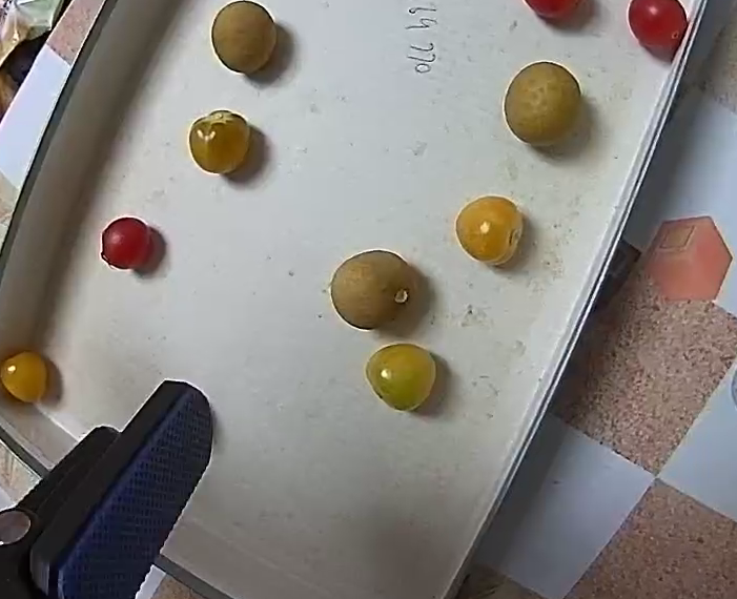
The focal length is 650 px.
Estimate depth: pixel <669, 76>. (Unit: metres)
Maybe 0.188 m.
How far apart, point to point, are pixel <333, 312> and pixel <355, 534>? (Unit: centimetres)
Just about 8.4 cm.
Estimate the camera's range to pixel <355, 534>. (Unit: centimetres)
Pixel <355, 534> sits about 23.3 cm away.
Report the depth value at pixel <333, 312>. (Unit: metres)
Its depth is about 0.231 m.
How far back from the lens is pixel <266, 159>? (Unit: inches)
Roughly 9.3 in.
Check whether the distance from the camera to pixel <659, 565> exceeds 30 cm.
No.
